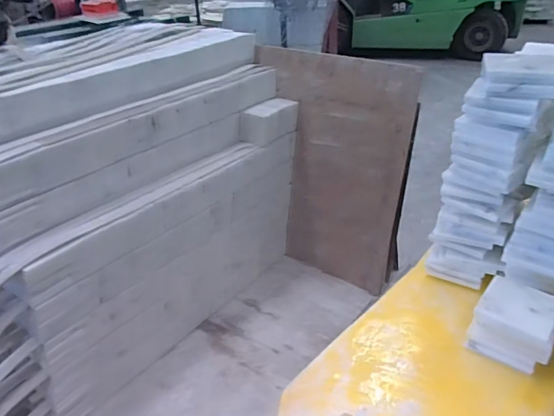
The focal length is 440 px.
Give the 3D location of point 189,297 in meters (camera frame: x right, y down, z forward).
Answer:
(-0.285, 0.292, 1.452)

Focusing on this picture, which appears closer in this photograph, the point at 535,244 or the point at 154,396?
the point at 535,244

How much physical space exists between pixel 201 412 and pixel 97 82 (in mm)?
989

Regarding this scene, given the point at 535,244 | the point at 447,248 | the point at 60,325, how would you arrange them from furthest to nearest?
the point at 60,325 → the point at 447,248 → the point at 535,244

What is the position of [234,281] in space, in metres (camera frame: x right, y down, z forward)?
(-0.151, 0.264, 1.591)

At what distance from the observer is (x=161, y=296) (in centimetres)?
135.5

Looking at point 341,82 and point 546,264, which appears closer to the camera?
point 546,264

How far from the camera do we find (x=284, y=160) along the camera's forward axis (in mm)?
1641

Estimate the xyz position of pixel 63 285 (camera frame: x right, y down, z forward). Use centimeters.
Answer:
(-50.6, 18.4, 105.0)

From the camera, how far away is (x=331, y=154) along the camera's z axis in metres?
1.566

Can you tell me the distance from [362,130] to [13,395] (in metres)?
1.257

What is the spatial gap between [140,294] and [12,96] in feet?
2.028

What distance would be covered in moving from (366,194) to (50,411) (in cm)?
113.8

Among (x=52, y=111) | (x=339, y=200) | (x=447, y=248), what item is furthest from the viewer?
(x=339, y=200)

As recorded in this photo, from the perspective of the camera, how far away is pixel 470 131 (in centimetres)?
71.7

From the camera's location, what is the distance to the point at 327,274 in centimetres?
166.9

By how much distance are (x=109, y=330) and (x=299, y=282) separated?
704 millimetres

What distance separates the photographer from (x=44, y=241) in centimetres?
104.8

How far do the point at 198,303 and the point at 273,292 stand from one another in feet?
0.956

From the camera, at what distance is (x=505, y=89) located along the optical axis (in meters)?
0.656

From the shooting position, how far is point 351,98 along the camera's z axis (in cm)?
146.2

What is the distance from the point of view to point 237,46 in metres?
1.586

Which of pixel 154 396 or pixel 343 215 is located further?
pixel 343 215
